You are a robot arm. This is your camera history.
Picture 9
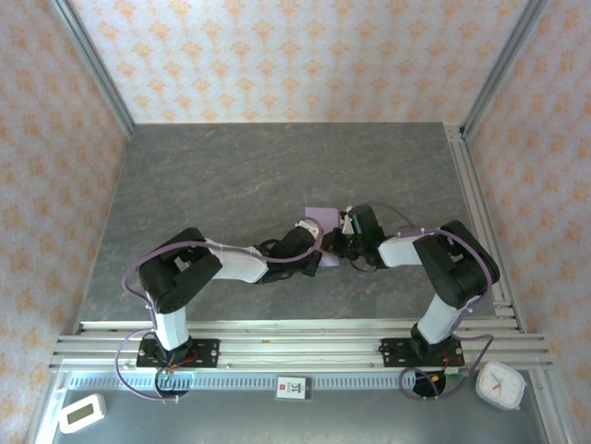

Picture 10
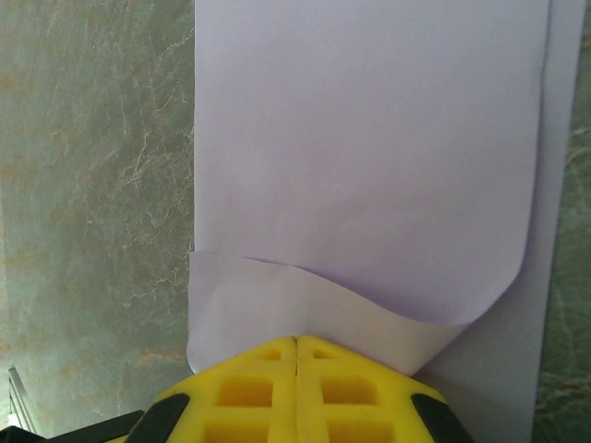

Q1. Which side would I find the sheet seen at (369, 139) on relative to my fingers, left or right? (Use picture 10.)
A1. Confirmed: right.

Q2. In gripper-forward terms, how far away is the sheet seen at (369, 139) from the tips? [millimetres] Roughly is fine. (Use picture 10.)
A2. Around 10mm forward.

